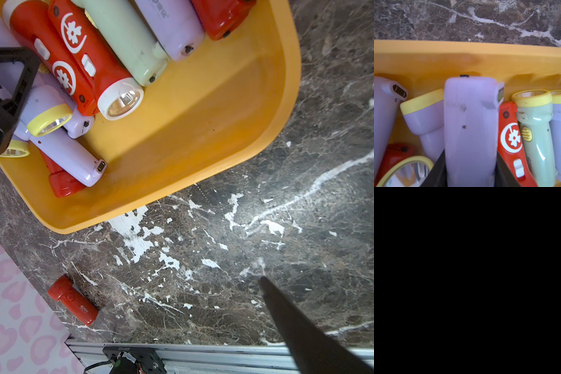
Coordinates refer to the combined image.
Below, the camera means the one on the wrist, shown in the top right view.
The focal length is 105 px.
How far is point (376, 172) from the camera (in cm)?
9.1
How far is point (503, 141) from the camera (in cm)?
11.9
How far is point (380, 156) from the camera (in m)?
0.091
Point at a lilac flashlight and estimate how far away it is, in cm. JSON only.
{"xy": [469, 113], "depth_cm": 6.4}
